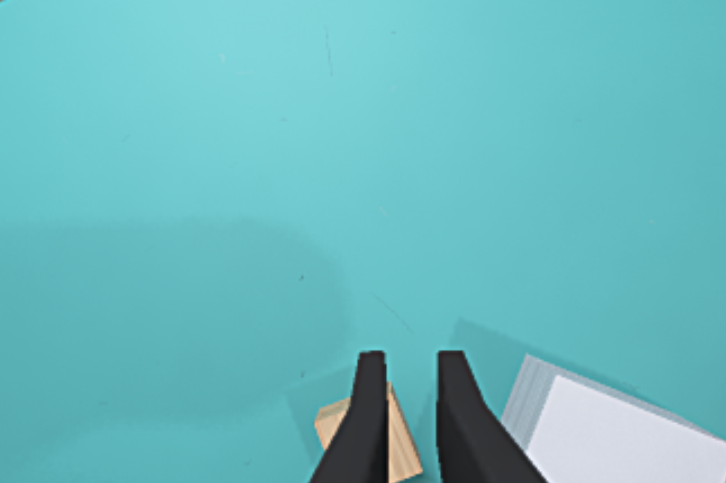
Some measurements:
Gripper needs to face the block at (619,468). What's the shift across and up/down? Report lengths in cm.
6.3 centimetres right; 5.3 centimetres down
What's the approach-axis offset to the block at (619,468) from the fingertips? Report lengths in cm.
~4.6 centimetres
